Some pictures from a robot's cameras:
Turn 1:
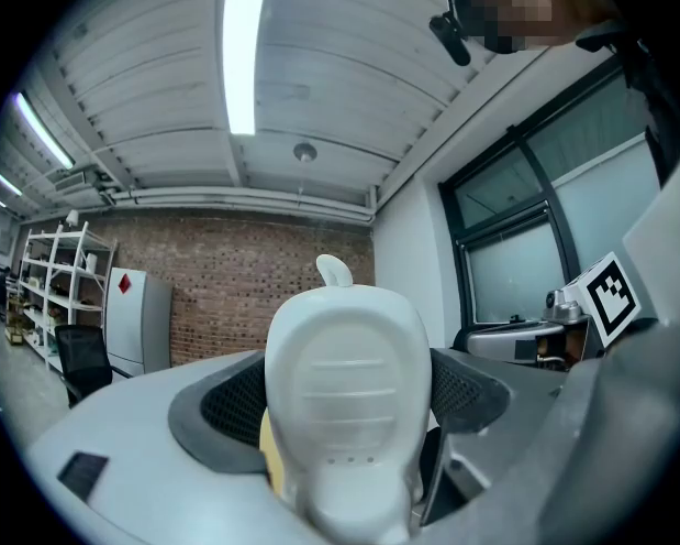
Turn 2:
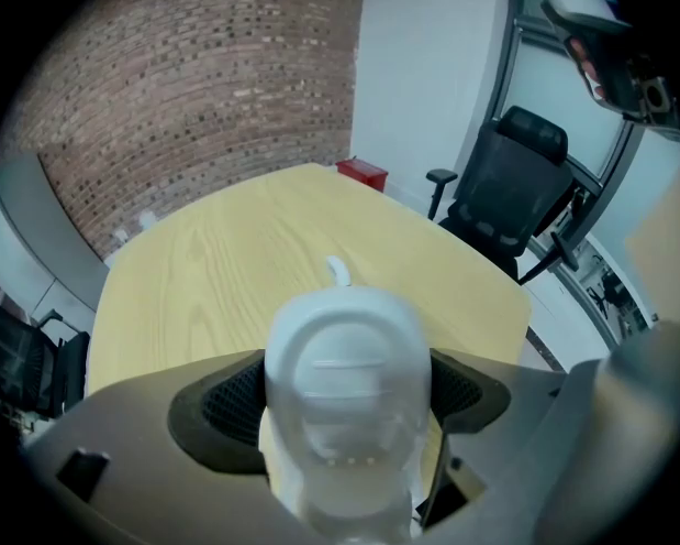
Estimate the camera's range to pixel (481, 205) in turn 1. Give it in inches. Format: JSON {"answer_in": 48.3}
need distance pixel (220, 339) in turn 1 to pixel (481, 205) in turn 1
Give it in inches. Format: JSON {"answer_in": 119.3}
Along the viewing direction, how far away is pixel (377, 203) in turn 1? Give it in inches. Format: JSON {"answer_in": 81.0}
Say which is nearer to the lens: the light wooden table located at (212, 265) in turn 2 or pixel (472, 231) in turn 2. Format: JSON {"answer": "light wooden table located at (212, 265) in turn 2"}
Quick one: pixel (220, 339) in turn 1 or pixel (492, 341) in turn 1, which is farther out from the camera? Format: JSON {"answer": "pixel (220, 339) in turn 1"}
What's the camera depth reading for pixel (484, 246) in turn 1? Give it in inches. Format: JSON {"answer_in": 44.9}
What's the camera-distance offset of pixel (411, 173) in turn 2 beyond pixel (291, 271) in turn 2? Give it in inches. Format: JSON {"answer_in": 36.9}
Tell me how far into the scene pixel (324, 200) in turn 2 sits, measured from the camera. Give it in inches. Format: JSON {"answer_in": 11.3}
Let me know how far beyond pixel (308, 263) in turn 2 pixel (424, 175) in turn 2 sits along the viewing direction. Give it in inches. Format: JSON {"answer_in": 33.5}
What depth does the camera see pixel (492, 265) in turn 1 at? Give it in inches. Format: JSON {"answer_in": 42.0}
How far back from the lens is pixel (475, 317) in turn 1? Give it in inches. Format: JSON {"answer_in": 45.6}
